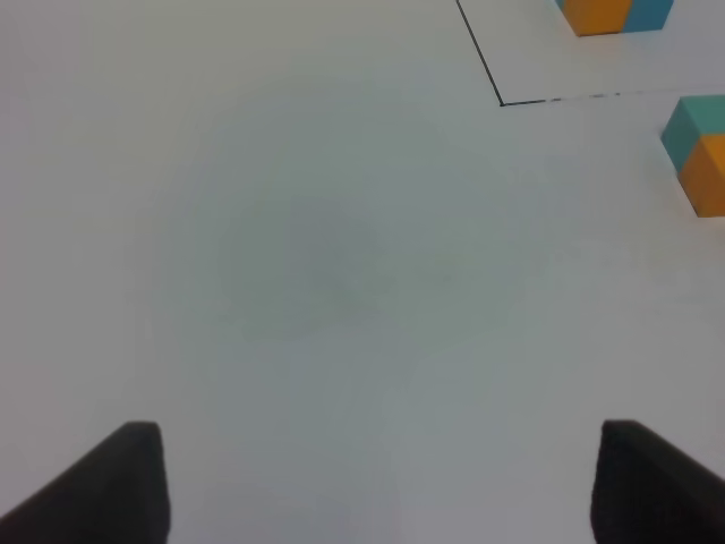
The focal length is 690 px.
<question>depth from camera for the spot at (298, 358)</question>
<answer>About 40.2 cm</answer>
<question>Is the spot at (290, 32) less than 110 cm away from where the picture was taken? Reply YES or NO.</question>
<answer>YES</answer>
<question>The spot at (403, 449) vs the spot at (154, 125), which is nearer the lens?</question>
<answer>The spot at (403, 449)</answer>
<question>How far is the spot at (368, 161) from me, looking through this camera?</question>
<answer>About 49.8 cm</answer>
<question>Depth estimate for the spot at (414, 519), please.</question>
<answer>About 34.8 cm</answer>
